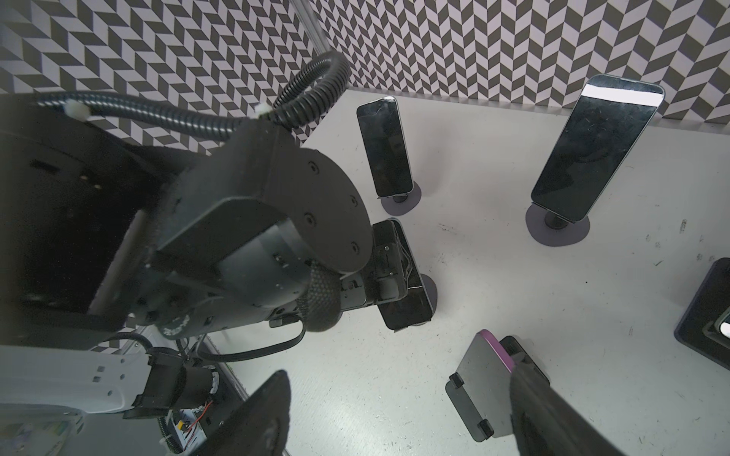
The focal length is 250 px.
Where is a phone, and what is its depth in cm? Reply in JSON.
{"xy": [617, 105], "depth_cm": 26.8}
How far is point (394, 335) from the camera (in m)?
0.404
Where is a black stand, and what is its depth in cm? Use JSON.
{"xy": [399, 205], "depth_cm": 51.3}
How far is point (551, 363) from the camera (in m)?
0.320
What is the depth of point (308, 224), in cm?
9.8
